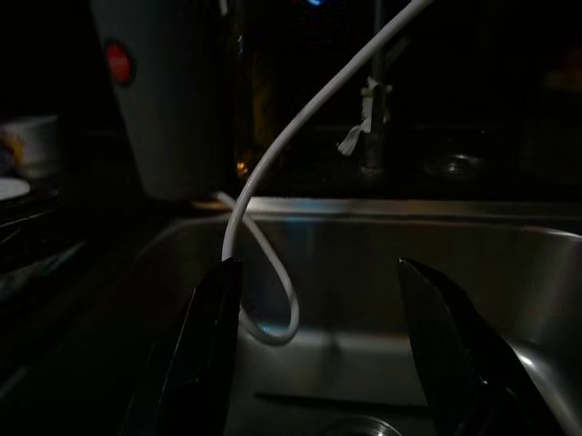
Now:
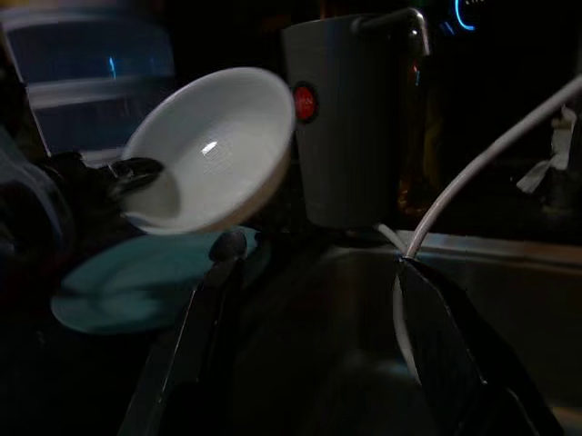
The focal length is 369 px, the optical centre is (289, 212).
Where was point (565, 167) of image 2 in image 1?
[369, 130]
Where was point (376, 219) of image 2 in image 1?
[214, 187]
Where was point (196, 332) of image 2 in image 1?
on the gripper
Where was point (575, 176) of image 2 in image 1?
[376, 137]
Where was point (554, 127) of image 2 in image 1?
[363, 95]
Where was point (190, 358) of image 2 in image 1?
on the gripper
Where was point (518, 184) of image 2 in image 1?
[339, 148]
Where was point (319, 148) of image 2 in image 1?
[143, 115]
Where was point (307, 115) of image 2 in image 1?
[124, 78]
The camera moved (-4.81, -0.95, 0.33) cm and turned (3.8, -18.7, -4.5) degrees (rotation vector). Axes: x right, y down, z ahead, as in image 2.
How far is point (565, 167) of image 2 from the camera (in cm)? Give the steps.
Match in image 1: (369, 130)
Lens distortion: small
Corrected for the turn = (369, 130) rotated by (-3.8, 18.7, 4.5) degrees = (514, 158)
Disparity in x = 514 - 565 = -51 px
Pixels from centre = 514 - 289 = 225 px
Depth = (focal length × move right - pixels from centre × move ahead) / disparity = (369 × (-4.81) - 225 × 0.33) / (-51) = (-1774.89 - 74.25) / (-51) = -1849.14 / (-51) = 36.3 cm
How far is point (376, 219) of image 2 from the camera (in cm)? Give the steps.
Match in image 1: (214, 187)
Lens distortion: small
Corrected for the turn = (214, 187) rotated by (-3.8, 18.7, 4.5) degrees = (337, 211)
Disparity in x = 337 - 376 = -39 px
Pixels from centre = 337 - 289 = 48 px
Depth = (focal length × move right - pixels from centre × move ahead) / disparity = (369 × (-4.81) - 48 × 0.33) / (-39) = (-1774.89 - 15.84) / (-39) = -1790.73 / (-39) = 45.9 cm
